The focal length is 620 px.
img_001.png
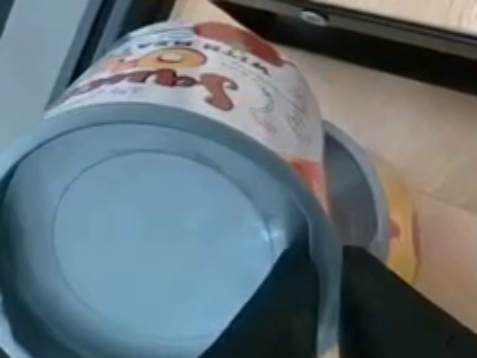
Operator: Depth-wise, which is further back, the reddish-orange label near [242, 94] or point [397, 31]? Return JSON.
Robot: {"value": "point [397, 31]"}
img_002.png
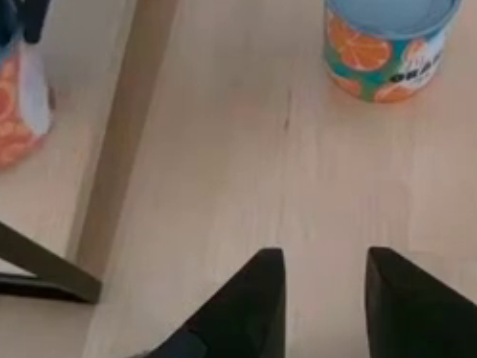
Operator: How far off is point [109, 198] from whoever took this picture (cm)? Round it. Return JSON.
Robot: {"value_cm": 32}
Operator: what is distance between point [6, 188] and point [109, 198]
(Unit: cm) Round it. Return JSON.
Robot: {"value_cm": 6}
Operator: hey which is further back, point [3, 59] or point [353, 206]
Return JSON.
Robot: {"value": "point [353, 206]"}
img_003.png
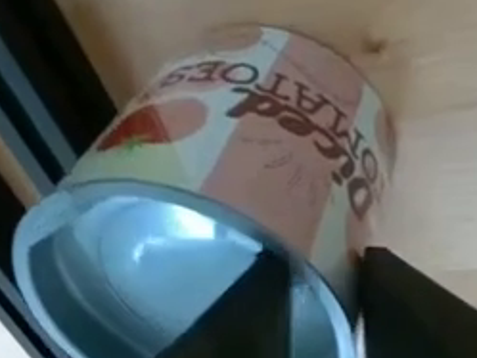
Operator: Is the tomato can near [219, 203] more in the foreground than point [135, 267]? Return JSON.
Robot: {"value": true}
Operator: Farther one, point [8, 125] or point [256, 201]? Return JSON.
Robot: {"value": "point [8, 125]"}
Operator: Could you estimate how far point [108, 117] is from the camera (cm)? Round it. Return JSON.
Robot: {"value_cm": 17}
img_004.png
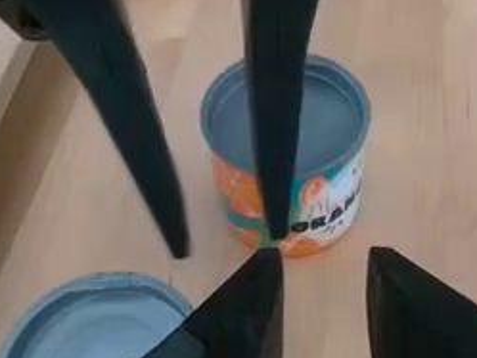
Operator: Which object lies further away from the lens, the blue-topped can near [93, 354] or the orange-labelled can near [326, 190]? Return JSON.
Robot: {"value": "orange-labelled can"}
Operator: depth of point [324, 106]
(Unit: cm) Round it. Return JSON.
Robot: {"value_cm": 24}
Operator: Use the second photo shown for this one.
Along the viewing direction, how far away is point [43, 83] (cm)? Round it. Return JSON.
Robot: {"value_cm": 27}
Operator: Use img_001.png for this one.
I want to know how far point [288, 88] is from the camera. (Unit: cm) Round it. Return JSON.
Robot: {"value_cm": 12}
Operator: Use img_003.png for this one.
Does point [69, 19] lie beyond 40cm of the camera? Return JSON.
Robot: {"value": false}
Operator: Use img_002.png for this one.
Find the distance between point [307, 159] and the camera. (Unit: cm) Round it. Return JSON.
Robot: {"value_cm": 31}
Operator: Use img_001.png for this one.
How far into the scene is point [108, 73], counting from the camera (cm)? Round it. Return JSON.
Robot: {"value_cm": 11}
